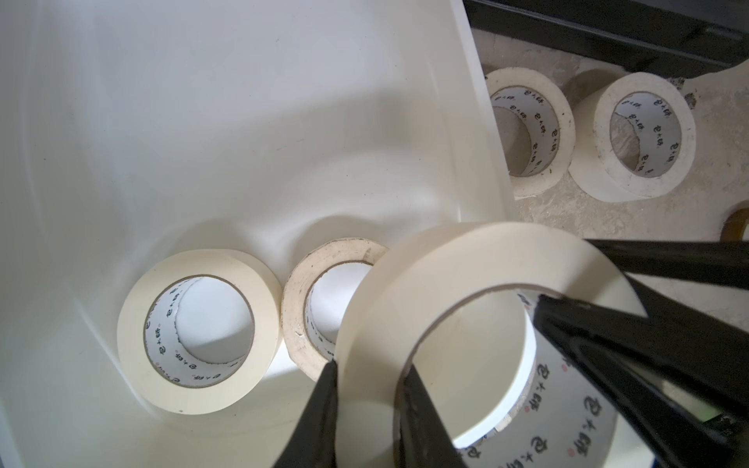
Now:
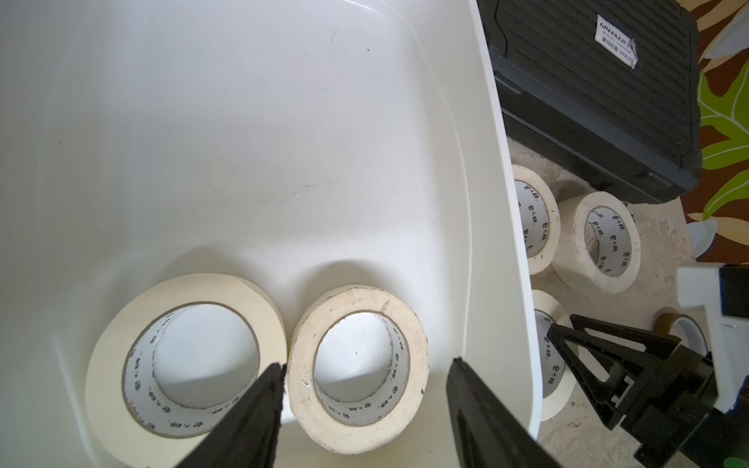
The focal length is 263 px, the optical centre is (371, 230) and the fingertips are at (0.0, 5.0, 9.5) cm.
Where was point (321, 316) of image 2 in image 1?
[303, 273]
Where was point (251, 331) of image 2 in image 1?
[242, 295]
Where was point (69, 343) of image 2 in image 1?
[99, 323]
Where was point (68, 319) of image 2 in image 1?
[93, 304]
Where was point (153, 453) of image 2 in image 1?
[183, 401]
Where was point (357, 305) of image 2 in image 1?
[338, 258]
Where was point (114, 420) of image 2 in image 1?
[148, 378]
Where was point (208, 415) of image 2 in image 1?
[226, 368]
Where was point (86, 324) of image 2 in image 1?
[111, 307]
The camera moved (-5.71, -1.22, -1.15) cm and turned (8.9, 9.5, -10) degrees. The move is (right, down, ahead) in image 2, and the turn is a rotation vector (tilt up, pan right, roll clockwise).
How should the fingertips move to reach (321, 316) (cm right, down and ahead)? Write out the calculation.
Same point in image 1: (303, 273)
Lens distortion: small
Without the rotation = (303, 273) rotated by (-8.9, -9.5, 10) degrees = (239, 302)
Parallax in x = 239 - 321 = -82 px
Pixels from centre = 239 - 371 = -132 px
Depth = (focal length × move right - pixels from centre × move ahead) / parallax = (263 × (-5.71) - (-132) × (-1.15)) / (-82) = (-1501.73 - 151.8) / (-82) = -1653.53 / (-82) = 20.2 cm
Right of the camera ≈ -3.8 cm
Down from the camera ≈ 6.2 cm
Offset = (right, down, depth) - fingertips = (-3.8, 6.2, 20.2) - (0.0, 5.0, 9.5) = (-3.8, 1.2, 10.7) cm
Between the fingers? no
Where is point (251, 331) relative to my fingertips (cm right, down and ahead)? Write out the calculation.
Same point in image 1: (242, 295)
Lens distortion: small
Without the rotation = (242, 295) rotated by (-8.9, -9.5, 10) degrees = (159, 318)
Parallax in x = 159 - 251 = -92 px
Pixels from centre = 159 - 371 = -212 px
Depth = (focal length × move right - pixels from centre × move ahead) / parallax = (263 × (-5.71) - (-212) × (-1.15)) / (-92) = (-1501.73 - 243.8) / (-92) = -1745.53 / (-92) = 19.0 cm
Right of the camera ≈ -8.6 cm
Down from the camera ≈ 6.8 cm
Offset = (right, down, depth) - fingertips = (-8.6, 6.8, 19.0) - (0.0, 5.0, 9.5) = (-8.6, 1.8, 9.5) cm
Between the fingers? no
